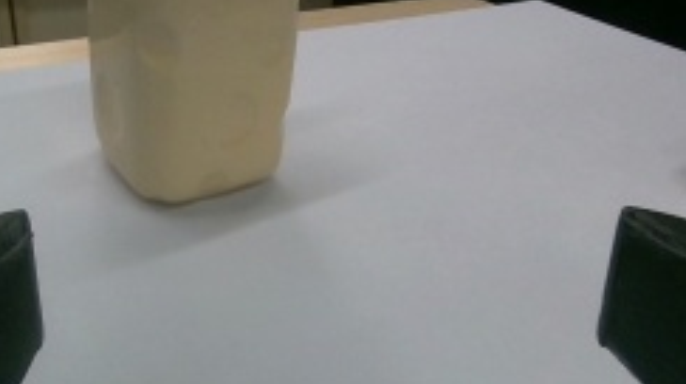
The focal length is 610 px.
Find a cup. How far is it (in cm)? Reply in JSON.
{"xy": [193, 32], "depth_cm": 24.7}
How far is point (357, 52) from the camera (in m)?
0.502
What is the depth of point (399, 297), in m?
0.259
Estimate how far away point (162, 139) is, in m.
0.271
